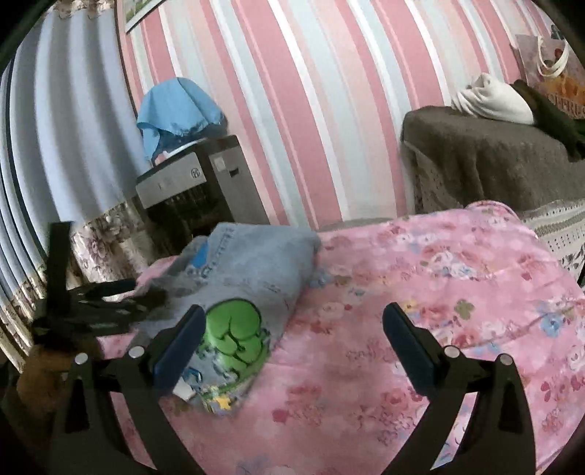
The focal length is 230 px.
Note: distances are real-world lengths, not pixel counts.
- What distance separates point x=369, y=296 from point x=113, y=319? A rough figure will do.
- Approx. 0.29 m.
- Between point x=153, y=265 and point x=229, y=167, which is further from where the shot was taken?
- Point x=229, y=167.
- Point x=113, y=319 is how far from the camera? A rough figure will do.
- Approx. 0.14 m.
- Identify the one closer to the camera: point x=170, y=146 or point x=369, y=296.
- Point x=369, y=296.
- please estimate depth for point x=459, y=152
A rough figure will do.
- Approx. 0.36 m.
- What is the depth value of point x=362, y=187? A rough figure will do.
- Approx. 0.88 m.
